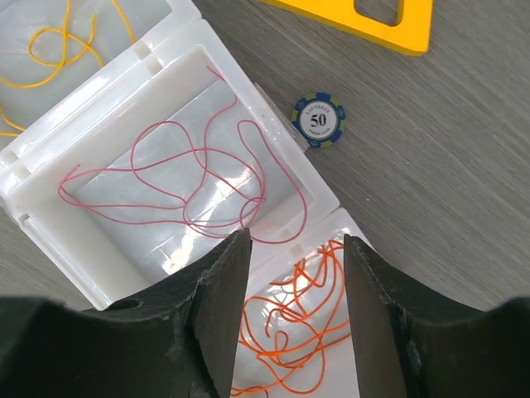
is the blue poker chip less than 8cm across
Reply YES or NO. YES
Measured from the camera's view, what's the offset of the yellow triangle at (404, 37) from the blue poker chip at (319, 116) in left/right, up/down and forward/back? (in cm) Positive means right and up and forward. (+5.8, +5.0, -1.8)
